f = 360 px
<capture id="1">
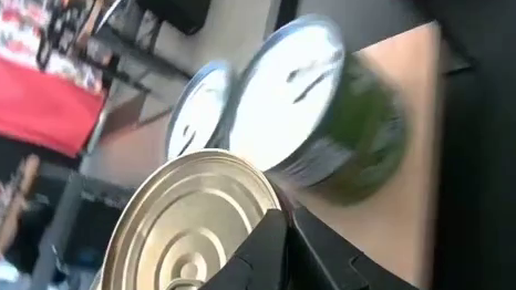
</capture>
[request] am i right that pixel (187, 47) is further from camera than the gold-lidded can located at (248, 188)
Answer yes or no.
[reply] yes
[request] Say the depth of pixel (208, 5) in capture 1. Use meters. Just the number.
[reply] 3.45
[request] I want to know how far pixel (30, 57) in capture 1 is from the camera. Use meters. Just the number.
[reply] 3.95
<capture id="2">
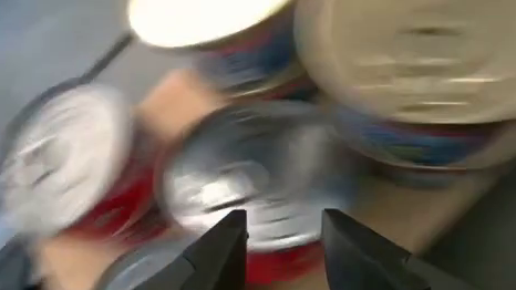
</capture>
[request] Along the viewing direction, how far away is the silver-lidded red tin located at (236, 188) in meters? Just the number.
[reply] 0.17
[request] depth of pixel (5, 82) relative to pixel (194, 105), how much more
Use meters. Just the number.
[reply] 1.71
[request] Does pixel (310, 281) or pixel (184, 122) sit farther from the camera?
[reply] pixel (184, 122)
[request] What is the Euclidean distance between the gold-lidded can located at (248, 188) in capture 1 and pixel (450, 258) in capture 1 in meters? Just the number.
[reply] 0.14
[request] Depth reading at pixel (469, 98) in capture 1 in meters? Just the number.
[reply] 0.23
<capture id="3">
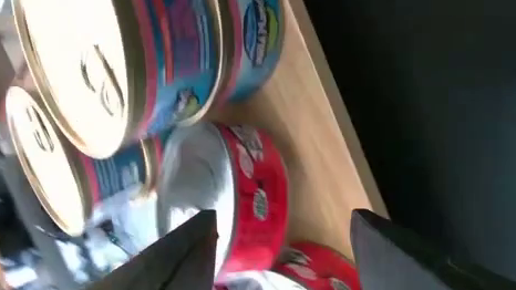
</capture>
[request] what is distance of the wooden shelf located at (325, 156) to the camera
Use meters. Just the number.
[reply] 0.18
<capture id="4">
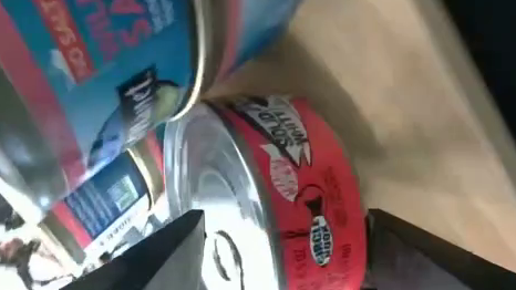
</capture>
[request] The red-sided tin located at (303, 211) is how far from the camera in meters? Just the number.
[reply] 0.09
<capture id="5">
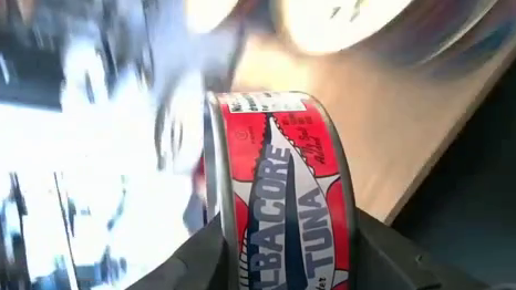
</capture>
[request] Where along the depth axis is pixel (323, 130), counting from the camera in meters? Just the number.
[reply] 0.10
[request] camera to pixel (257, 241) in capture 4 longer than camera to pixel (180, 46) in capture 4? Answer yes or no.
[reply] yes
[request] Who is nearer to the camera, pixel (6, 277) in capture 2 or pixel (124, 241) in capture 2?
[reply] pixel (124, 241) in capture 2
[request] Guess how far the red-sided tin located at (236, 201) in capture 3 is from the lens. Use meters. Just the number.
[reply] 0.16
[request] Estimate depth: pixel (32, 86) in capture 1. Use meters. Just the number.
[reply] 4.03
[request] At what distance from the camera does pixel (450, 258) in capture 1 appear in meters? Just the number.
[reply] 0.20
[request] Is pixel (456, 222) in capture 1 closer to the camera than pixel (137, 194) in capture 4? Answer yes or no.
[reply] no
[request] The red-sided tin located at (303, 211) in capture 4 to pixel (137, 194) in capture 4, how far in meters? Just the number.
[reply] 0.08
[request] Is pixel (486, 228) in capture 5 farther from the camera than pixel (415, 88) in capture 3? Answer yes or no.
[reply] yes
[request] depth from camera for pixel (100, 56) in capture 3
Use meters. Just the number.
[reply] 0.13
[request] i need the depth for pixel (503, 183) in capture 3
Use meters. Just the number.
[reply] 0.17
